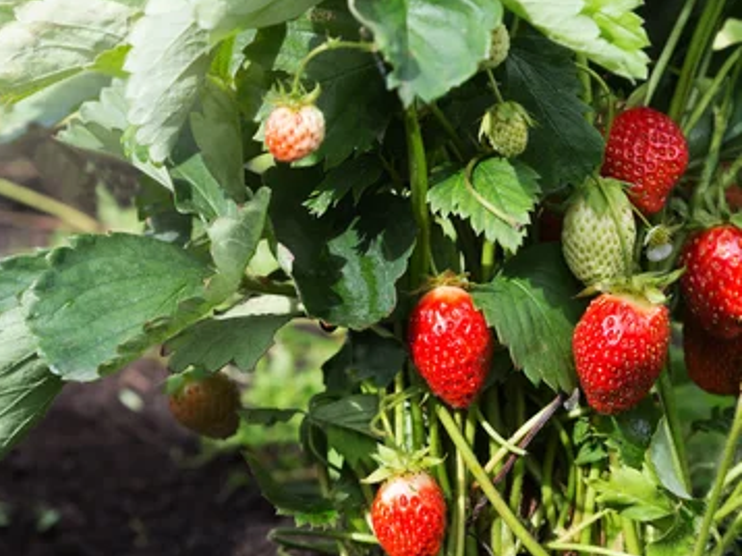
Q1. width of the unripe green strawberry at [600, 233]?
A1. About 23 mm

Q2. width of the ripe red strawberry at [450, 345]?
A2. About 26 mm

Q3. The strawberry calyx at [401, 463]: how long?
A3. About 25 mm

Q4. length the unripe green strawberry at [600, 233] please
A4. About 33 mm

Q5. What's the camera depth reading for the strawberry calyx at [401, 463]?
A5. About 749 mm

